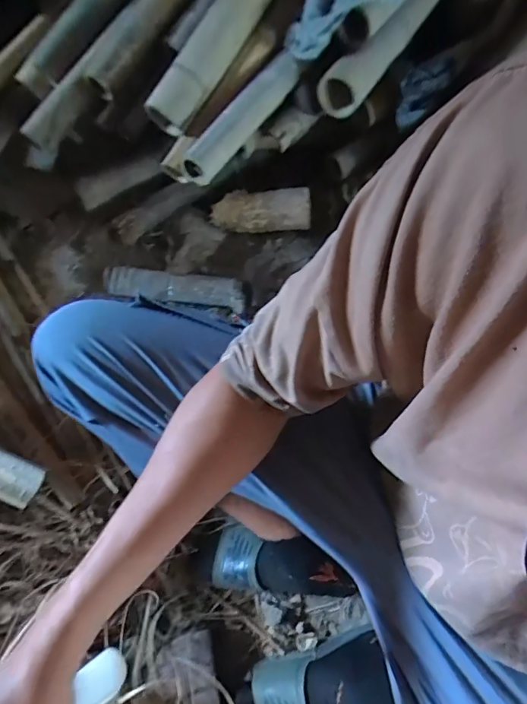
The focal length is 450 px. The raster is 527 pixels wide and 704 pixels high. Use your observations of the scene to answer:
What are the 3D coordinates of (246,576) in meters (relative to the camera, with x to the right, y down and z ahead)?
(-0.025, 0.332, 0.669)

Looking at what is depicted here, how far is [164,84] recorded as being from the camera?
0.73m

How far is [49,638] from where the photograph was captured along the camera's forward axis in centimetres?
31.1

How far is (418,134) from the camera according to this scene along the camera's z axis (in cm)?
23.6

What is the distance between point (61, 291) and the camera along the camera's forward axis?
89.5 cm

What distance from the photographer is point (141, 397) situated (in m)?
0.48

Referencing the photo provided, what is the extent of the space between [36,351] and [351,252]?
366 mm

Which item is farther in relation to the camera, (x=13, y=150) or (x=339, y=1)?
(x=13, y=150)

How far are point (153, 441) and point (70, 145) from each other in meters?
0.61

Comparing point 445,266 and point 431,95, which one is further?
point 431,95

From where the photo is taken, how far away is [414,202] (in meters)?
0.22

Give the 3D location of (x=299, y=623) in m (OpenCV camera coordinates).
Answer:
(0.055, 0.416, 0.694)

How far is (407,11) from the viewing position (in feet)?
2.63

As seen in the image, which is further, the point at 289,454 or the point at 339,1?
the point at 339,1

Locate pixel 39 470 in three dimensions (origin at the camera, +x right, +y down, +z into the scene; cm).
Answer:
(-27.4, 14.5, 55.2)

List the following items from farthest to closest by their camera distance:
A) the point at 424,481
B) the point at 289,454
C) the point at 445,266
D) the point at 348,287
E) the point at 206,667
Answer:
1. the point at 206,667
2. the point at 289,454
3. the point at 424,481
4. the point at 348,287
5. the point at 445,266

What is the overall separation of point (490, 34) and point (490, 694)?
109.2cm

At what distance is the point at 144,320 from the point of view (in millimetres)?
508

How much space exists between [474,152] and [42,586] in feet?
2.52

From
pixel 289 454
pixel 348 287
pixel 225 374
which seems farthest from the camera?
pixel 289 454

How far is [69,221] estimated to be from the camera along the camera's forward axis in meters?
0.97

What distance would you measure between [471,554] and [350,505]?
138 mm

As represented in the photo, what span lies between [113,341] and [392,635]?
1.289 ft
